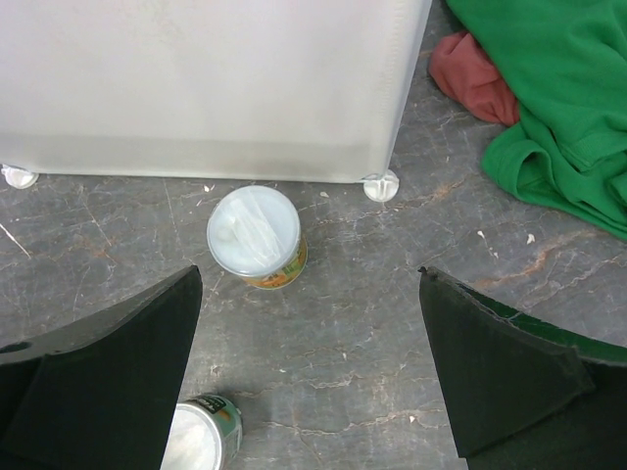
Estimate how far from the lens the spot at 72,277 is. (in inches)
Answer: I'd estimate 15.5 in.
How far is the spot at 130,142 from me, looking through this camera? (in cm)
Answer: 33.6 cm.
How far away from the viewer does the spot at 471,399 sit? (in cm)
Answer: Maybe 10.1 cm.
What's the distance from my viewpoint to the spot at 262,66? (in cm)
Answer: Its depth is about 22.8 cm.
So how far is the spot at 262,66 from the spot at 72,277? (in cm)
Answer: Around 31.1 cm, point to point.
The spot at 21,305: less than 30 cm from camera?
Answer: No
